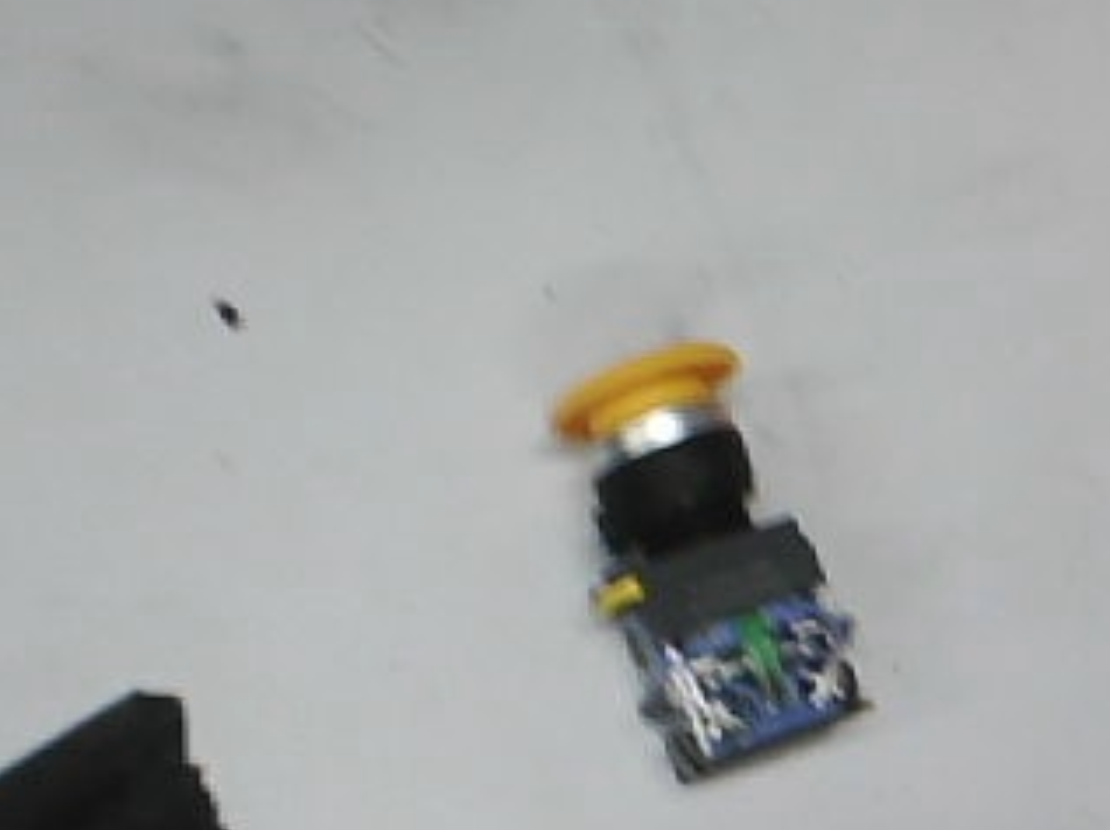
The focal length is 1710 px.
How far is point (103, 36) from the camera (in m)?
0.345
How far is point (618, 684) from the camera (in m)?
0.323
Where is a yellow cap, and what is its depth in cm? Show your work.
Pixel: (688, 372)
Opposite edges: (555, 421), (737, 356)
Size in pixels = sqrt((737 - 555)^2 + (421 - 356)^2) = 193 px
Real size: about 3.6 cm
Distance from the camera = focal length * real size / size in pixels = 1710 * 3.6 / 193 = 31.9 cm
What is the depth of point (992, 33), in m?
0.396
